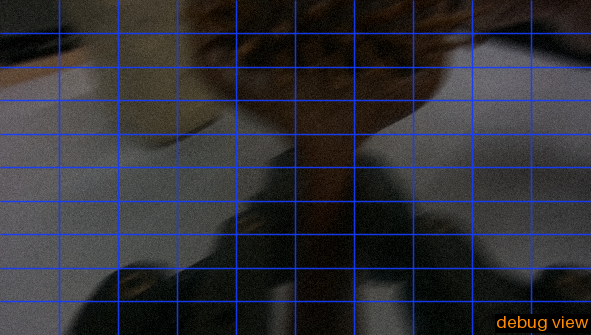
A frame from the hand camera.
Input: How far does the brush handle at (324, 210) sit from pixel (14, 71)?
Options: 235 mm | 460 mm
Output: 460 mm
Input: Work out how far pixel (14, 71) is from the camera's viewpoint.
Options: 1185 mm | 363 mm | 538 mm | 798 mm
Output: 363 mm
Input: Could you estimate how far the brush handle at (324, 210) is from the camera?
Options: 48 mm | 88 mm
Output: 88 mm
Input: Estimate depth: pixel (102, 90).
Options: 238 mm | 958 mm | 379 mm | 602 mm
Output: 238 mm
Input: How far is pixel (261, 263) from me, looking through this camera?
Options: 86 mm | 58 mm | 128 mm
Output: 58 mm
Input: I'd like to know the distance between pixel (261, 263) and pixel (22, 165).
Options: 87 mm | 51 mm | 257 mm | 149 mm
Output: 257 mm
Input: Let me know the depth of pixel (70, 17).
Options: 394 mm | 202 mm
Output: 202 mm
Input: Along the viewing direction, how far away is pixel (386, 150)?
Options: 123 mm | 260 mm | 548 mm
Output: 260 mm
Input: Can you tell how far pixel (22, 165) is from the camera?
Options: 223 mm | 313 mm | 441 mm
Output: 223 mm
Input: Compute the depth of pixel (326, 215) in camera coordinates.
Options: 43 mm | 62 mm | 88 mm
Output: 88 mm
